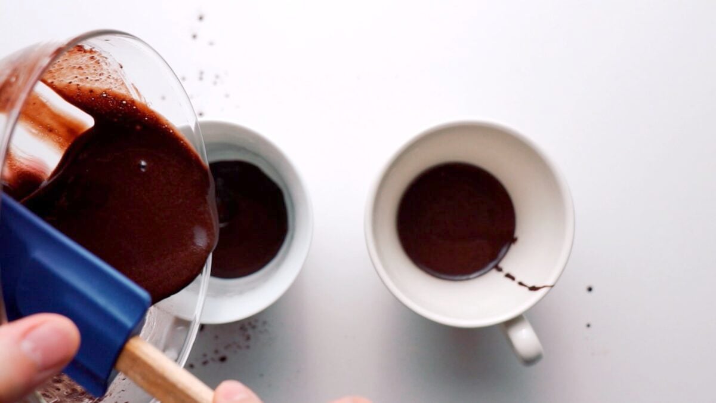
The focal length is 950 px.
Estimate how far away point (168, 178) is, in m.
0.365
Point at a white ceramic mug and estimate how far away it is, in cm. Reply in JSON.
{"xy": [522, 255], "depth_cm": 43.1}
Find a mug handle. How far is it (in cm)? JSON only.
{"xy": [522, 339], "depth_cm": 39.8}
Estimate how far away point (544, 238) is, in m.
0.423
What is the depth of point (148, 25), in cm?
44.5
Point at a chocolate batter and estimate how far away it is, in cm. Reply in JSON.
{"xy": [456, 221], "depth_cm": 44.6}
